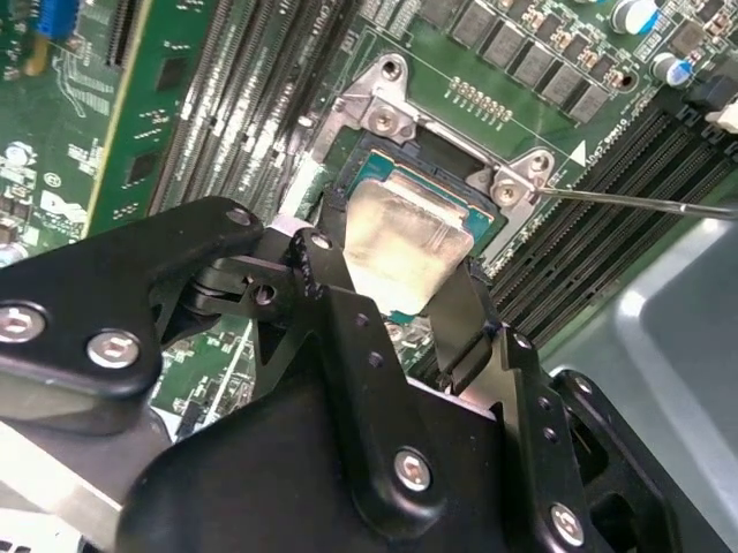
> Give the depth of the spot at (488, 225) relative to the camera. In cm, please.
14.8
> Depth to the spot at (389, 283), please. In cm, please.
15.5
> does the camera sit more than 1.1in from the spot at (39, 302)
yes
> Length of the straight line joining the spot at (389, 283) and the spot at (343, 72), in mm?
68
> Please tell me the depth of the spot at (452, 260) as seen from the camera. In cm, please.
14.9
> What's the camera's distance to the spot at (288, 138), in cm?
14.4
